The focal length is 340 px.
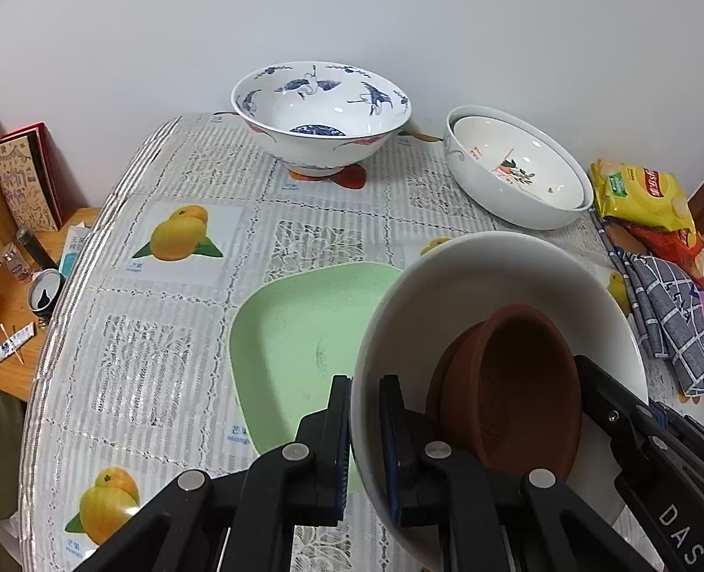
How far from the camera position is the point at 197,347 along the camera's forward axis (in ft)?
0.752

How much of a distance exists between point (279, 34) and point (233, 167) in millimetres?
182

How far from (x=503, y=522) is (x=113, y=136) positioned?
62.1 cm

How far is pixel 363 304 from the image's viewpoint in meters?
0.248

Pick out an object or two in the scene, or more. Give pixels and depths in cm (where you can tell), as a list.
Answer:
- brown clay dish [518,385]: 12.0 cm
- large white bowl [485,281]: 12.9 cm
- blue-patterned bowl [321,118]: 37.3 cm
- green square plate [298,347]: 22.7 cm
- folded checked cloth [677,319]

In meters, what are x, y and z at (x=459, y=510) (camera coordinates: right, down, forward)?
(0.021, 0.045, 0.055)

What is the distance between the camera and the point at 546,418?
4.36 inches

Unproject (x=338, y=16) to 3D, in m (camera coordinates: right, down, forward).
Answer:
(-0.019, -0.317, 0.305)

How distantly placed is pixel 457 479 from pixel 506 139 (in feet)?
1.480

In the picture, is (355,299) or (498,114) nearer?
(355,299)

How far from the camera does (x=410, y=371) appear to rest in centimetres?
11.9

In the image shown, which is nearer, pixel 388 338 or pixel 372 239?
pixel 388 338

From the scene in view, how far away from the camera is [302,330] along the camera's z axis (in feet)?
0.766

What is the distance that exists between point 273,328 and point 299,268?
63 mm

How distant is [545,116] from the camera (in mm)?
389

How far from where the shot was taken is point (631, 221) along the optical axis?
1.208 ft

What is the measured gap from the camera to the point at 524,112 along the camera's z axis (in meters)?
0.390

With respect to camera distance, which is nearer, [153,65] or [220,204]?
[220,204]
